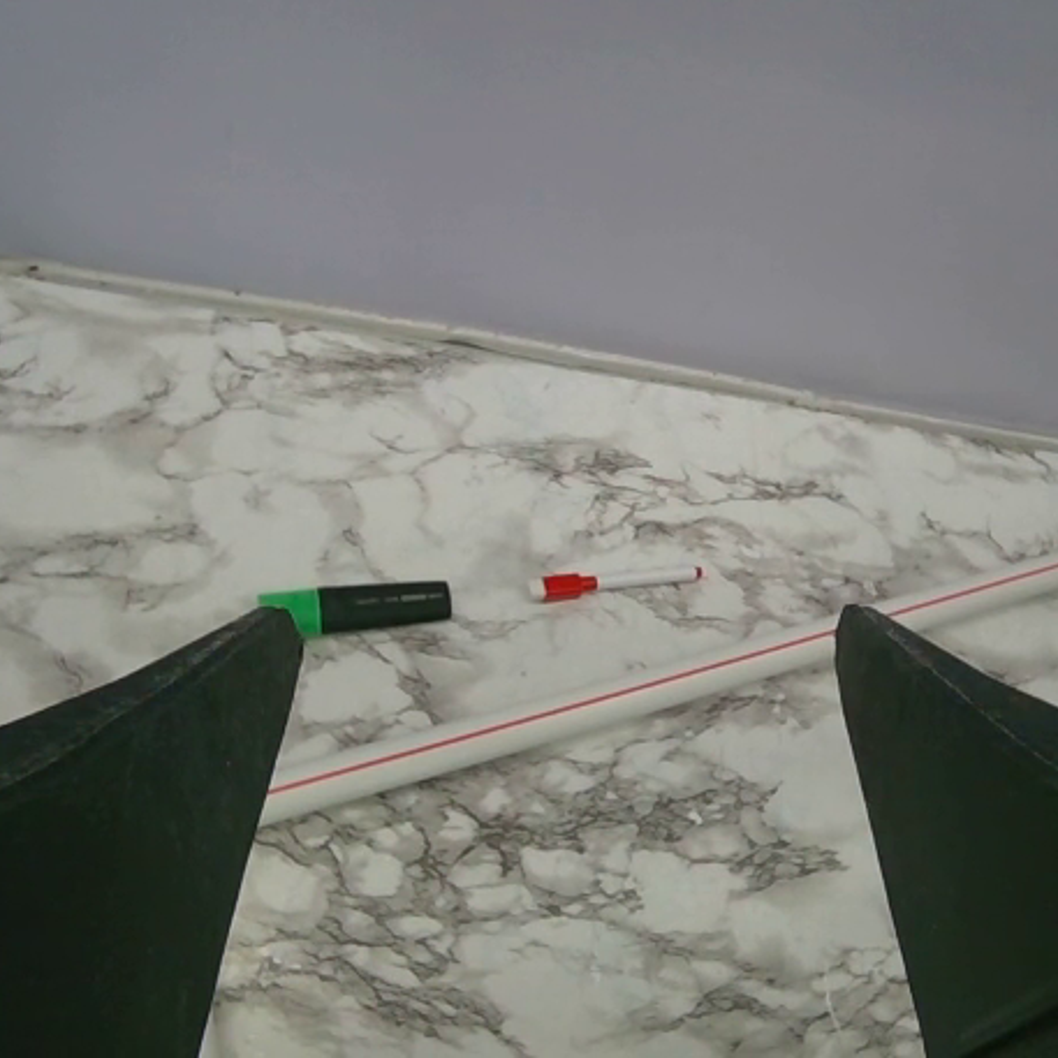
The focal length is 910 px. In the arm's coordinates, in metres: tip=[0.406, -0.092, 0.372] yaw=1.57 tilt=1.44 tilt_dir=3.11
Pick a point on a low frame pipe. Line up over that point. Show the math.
Low frame pipe: pixel (788, 656)
Going straight down, the gripper lands at: (414, 925)
Error right in the picture ≈ 0.204 m
Error up in the picture ≈ 0.153 m
Picture right, in the arm's axes = (cos(yaw), sin(yaw)) = (cos(1.57), sin(1.57)) = (0.001, 1.000)
Picture up, in the arm's axes = (-sin(yaw), cos(yaw)) = (-1.000, 0.001)
Move = error right × picture right + error up × picture up = 0.204 × (0.001, 1.000) + 0.153 × (-1.000, 0.001) = (-0.153, 0.204) m
Goal = tip + move = (0.406, -0.092) + (-0.153, 0.204) = (0.253, 0.112) m
Distance to move = √((-0.153)² + 0.204²) = 0.255 m
Already lined up (within 0.02 m)? 0.255 ≥ 0.02, so no
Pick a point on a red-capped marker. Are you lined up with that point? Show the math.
Red-capped marker: pixel (616, 577)
Going straight down, the gripper lands at: (414, 925)
Error right in the picture ≈ 0.101 m
Error up in the picture ≈ 0.202 m
Picture right, in the arm's axes = (cos(yaw), sin(yaw)) = (cos(1.57), sin(1.57)) = (0.001, 1.000)
Picture up, in the arm's axes = (-sin(yaw), cos(yaw)) = (-1.000, 0.001)
Move = error right × picture right + error up × picture up = 0.101 × (0.001, 1.000) + 0.202 × (-1.000, 0.001) = (-0.202, 0.101) m
Goal = tip + move = (0.406, -0.092) + (-0.202, 0.101) = (0.204, 0.009) m
Distance to move = √((-0.202)² + 0.101²) = 0.226 m
Lined up (within 0.02 m)? 0.226 ≥ 0.02, so no
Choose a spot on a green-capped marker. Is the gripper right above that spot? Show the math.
Green-capped marker: pixel (357, 612)
Going straight down, the gripper lands at: (414, 925)
Error right in the picture ≈ -0.049 m
Error up in the picture ≈ 0.157 m
Picture right, in the arm's axes = (cos(yaw), sin(yaw)) = (cos(1.57), sin(1.57)) = (0.001, 1.000)
Picture up, in the arm's axes = (-sin(yaw), cos(yaw)) = (-1.000, 0.001)
Move = error right × picture right + error up × picture up = -0.049 × (0.001, 1.000) + 0.157 × (-1.000, 0.001) = (-0.157, -0.049) m
Goal = tip + move = (0.406, -0.092) + (-0.157, -0.049) = (0.249, -0.141) m
Distance to move = √((-0.157)² + (-0.049)²) = 0.164 m
Lined up (within 0.02 m)? 0.164 ≥ 0.02, so no
